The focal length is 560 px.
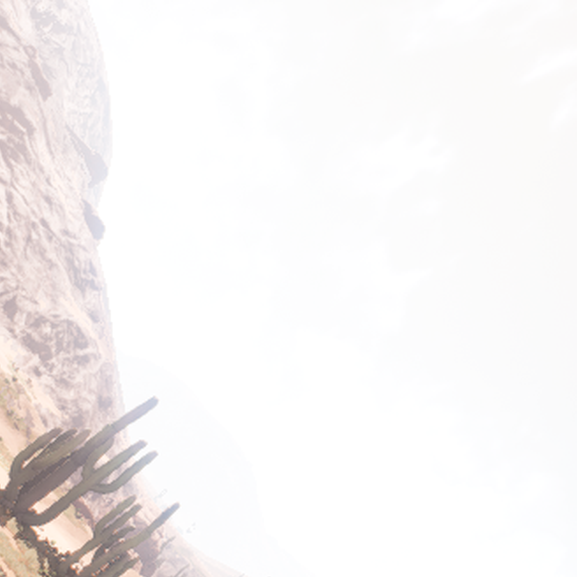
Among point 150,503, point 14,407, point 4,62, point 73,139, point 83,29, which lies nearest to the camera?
point 14,407

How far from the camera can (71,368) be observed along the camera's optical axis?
47686 millimetres

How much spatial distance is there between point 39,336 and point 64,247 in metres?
11.9

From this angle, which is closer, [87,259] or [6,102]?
[6,102]

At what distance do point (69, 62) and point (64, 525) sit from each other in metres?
68.6

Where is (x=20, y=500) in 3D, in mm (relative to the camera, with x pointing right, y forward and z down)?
(-8336, 16865, 6677)

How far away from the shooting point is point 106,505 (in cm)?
4878

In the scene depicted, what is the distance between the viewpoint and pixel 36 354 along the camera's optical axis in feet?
148

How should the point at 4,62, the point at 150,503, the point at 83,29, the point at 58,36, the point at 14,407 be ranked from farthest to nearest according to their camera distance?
1. the point at 83,29
2. the point at 58,36
3. the point at 4,62
4. the point at 150,503
5. the point at 14,407

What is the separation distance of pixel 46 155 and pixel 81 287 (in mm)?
12943

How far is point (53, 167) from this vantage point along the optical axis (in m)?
60.6

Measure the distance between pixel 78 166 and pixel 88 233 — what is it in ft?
33.3

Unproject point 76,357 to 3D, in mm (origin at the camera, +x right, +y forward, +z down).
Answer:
(-18106, 48527, 6395)

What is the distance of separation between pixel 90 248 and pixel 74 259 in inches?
197

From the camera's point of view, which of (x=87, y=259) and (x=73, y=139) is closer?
(x=87, y=259)

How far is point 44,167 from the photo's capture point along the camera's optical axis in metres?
56.5

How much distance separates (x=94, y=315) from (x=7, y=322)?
15.8 metres

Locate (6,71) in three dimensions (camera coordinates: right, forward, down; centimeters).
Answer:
(-2516, 5578, -1852)

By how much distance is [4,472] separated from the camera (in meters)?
20.8

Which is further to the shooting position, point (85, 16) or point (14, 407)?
point (85, 16)

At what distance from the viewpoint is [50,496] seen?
25.8 m

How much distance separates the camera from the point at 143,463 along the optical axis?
58.8 feet

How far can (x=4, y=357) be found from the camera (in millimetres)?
39013
